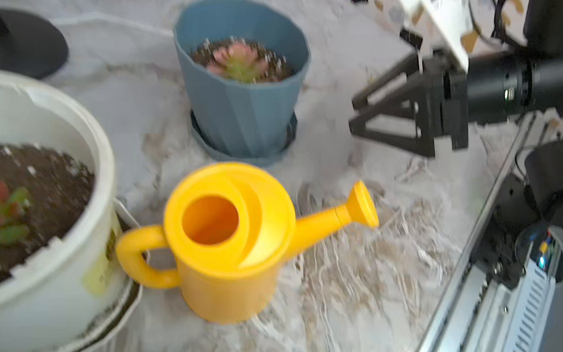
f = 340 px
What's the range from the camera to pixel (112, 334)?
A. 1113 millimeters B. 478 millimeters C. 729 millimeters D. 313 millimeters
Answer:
D
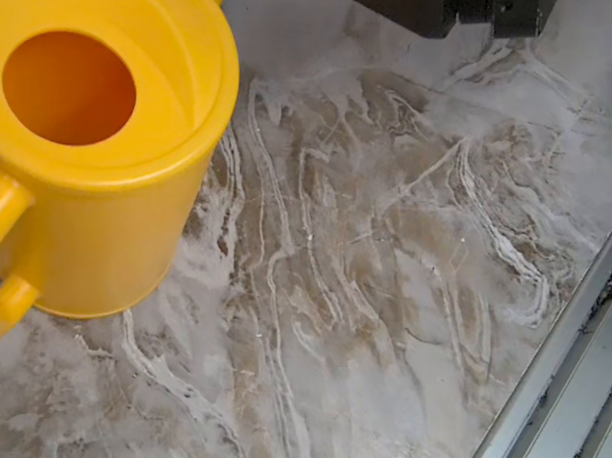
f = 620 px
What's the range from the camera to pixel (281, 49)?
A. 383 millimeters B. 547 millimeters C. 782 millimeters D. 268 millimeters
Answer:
A
